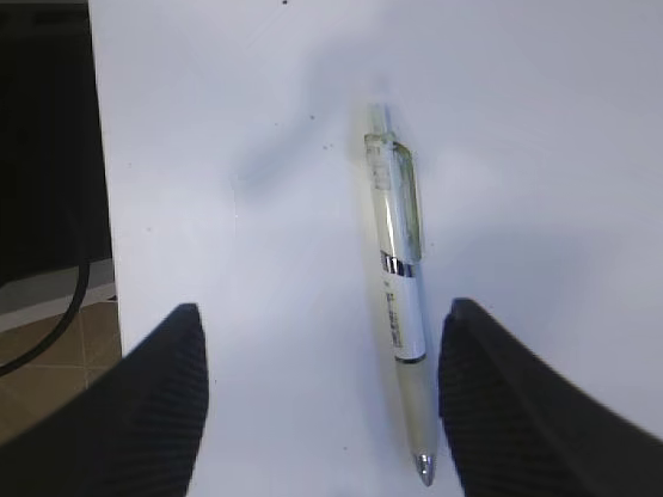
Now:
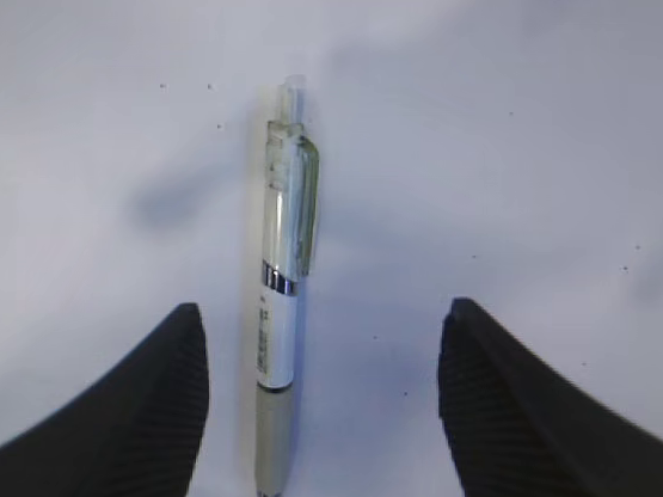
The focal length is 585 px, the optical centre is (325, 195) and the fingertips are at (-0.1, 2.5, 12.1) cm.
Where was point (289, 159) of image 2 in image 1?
[387, 162]
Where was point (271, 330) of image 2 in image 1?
[399, 309]
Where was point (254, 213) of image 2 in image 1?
[367, 212]
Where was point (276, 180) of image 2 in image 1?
[380, 182]
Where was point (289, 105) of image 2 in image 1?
[379, 119]
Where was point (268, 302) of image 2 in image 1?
[391, 286]
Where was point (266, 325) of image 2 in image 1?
[394, 305]
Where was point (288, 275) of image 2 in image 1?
[405, 260]
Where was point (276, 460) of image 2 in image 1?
[424, 424]
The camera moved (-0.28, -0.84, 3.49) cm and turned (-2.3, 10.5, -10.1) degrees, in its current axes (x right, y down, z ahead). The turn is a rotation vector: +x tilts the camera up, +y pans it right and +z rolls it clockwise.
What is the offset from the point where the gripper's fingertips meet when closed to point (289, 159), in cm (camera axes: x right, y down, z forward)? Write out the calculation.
Same point in image 1: (387, 162)
Lens distortion: small
With the camera's turn undone = (387, 162) rotated by (2.3, -10.5, 10.1) degrees = (287, 141)
Disparity in y = 141 - 159 = -18 px
Pixels from centre = 141 - 195 = -54 px
Depth = (focal length * move down - pixels from centre * move ahead) / disparity = (585 * (-0.84) - (-54) * 3.49) / (-18) = (-491.4 - (-188.46)) / (-18) = -302.94 / (-18) = 16.8 cm
Right of the camera = (x - centre x) * depth / focal length = (289 - 325) * 16.8 / 585 = -1.0 cm
Down from the camera = (y - centre y) * depth / focal length = (159 - 195) * 16.8 / 585 = -1.0 cm
From the fingertips = (right, down, depth) - fingertips = (-1.0, -1.0, 16.8) - (-0.1, 2.5, 12.1) = (-0.9, -3.5, 4.7) cm
Would the fingertips close on that exact spot? no
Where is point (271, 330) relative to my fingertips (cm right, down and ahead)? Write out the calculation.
Same point in image 1: (399, 309)
Lens distortion: small
With the camera's turn undone = (399, 309) rotated by (2.3, -10.5, 10.1) degrees = (273, 286)
Disparity in y = 286 - 330 = -44 px
Pixels from centre = 286 - 195 = 91 px
Depth = (focal length * move down - pixels from centre * move ahead) / disparity = (585 * (-0.84) - 91 * 3.49) / (-44) = (-491.4 - 317.59) / (-44) = -808.99 / (-44) = 18.4 cm
Right of the camera = (x - centre x) * depth / focal length = (271 - 325) * 18.4 / 585 = -1.7 cm
Down from the camera = (y - centre y) * depth / focal length = (330 - 195) * 18.4 / 585 = 4.2 cm
From the fingertips = (right, down, depth) - fingertips = (-1.7, 4.2, 18.4) - (-0.1, 2.5, 12.1) = (-1.6, 1.7, 6.3) cm
Would the fingertips close on that exact spot? no
